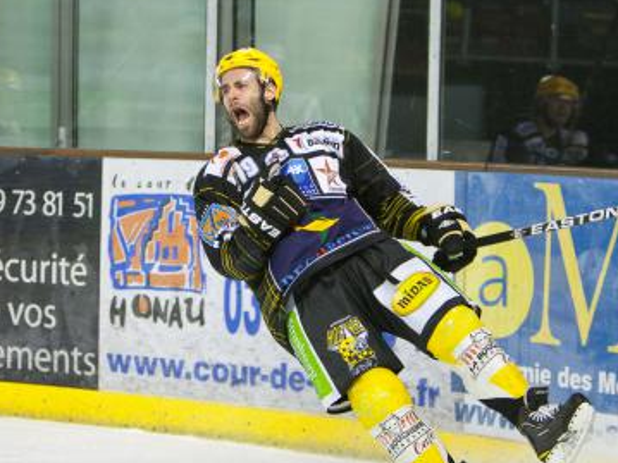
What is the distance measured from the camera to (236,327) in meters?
12.7

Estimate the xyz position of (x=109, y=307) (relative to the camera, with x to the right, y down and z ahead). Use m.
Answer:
(-0.76, 0.29, 13.30)

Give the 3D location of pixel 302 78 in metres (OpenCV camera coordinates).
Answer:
(-0.03, -0.62, 14.02)

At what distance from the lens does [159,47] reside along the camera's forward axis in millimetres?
14718

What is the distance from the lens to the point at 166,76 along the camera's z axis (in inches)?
578

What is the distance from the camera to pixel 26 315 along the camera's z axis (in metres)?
13.6

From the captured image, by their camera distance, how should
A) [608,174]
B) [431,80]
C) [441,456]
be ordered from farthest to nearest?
[431,80] > [608,174] > [441,456]

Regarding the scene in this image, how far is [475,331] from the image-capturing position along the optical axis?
900 centimetres

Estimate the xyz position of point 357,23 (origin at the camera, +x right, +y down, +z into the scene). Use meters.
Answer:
(0.19, -0.82, 13.77)

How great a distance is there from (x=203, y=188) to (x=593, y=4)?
3304mm

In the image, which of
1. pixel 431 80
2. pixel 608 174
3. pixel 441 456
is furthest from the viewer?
pixel 431 80

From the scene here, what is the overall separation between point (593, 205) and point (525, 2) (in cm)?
178

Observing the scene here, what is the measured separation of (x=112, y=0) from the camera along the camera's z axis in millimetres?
14900

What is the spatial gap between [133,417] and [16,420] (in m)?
0.57

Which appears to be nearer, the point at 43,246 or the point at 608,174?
the point at 608,174

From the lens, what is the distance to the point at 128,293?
520 inches

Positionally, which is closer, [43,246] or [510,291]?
[510,291]

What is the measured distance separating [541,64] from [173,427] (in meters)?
1.90

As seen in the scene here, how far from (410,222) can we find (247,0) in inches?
187

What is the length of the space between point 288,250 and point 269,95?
0.42 meters

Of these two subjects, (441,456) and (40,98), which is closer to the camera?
(441,456)

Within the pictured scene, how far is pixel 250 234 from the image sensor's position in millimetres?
9179

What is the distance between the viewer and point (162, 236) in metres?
13.0
